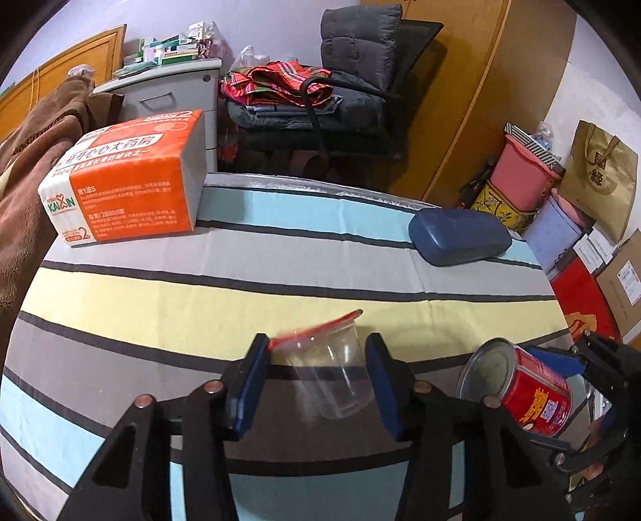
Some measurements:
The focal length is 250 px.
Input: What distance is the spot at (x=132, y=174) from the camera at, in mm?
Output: 105 mm
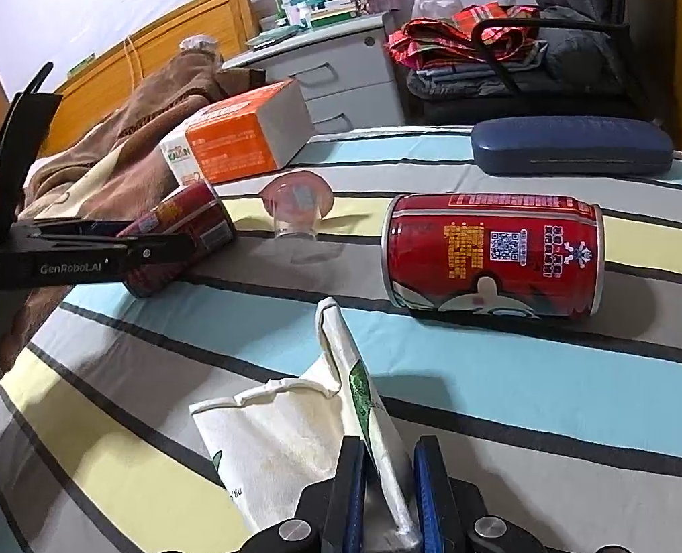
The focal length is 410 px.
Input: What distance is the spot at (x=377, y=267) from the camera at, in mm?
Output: 218 mm
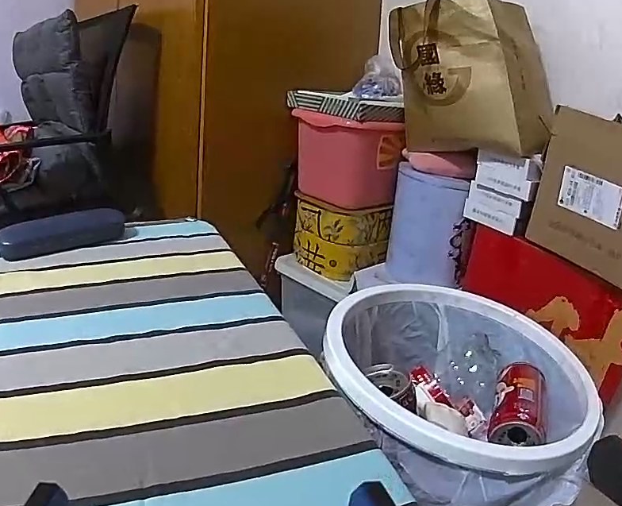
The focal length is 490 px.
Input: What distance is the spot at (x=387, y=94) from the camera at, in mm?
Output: 1152 mm
